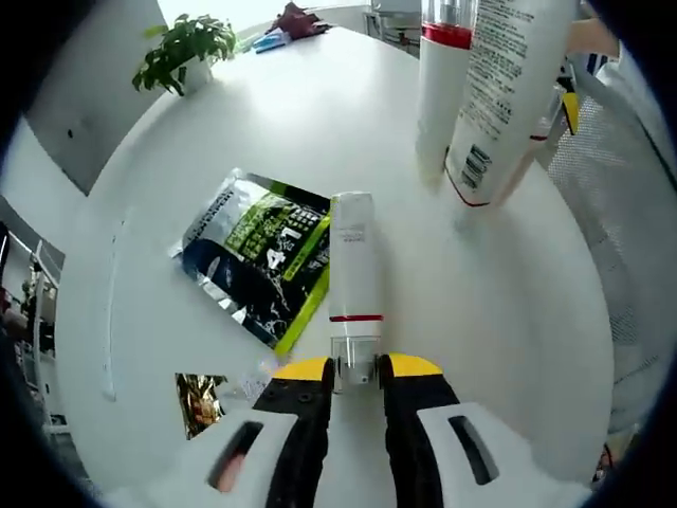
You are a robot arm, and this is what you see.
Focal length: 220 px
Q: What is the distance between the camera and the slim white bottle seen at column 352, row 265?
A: Somewhere near 12.2 centimetres.
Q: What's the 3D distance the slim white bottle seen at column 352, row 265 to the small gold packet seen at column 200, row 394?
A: Around 15.7 centimetres, point to point.
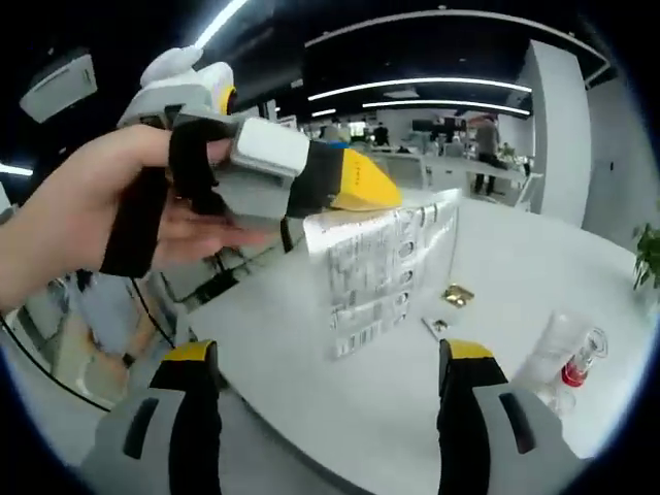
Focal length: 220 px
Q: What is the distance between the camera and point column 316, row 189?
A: Somewhere near 9.8 centimetres.
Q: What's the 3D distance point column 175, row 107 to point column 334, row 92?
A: Around 566.3 centimetres, point to point.
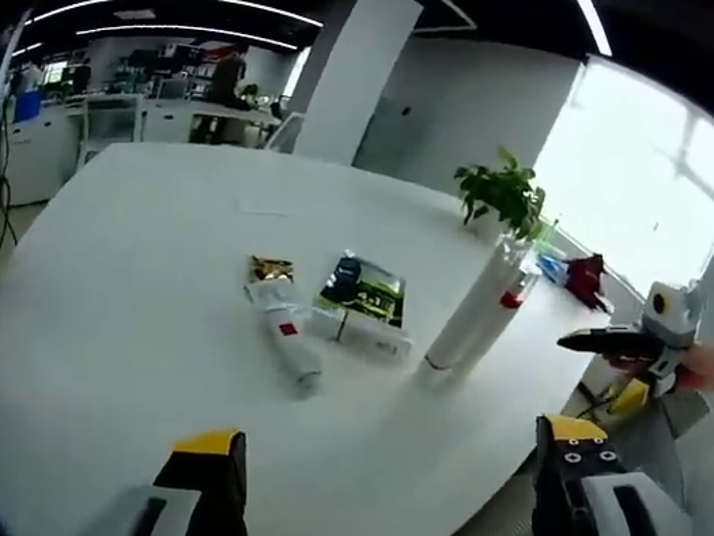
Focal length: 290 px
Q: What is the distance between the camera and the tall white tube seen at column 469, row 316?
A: Somewhere near 25.4 centimetres.
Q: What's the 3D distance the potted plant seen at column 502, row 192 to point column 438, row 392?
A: Around 85.4 centimetres, point to point.
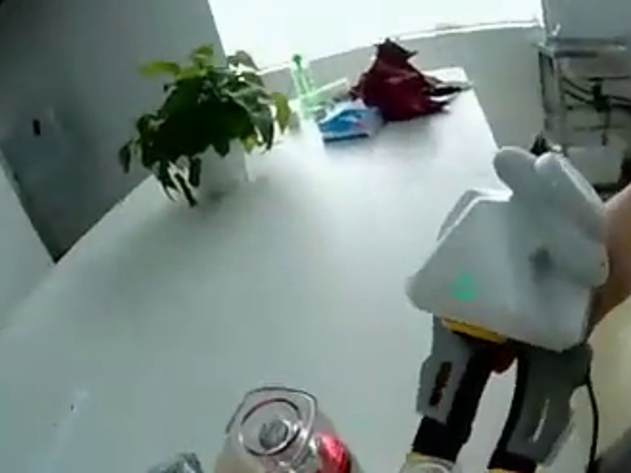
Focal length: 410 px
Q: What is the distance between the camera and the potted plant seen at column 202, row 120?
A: Somewhere near 80.9 centimetres.
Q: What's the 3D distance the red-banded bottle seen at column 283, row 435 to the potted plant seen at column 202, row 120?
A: Around 77.0 centimetres, point to point.
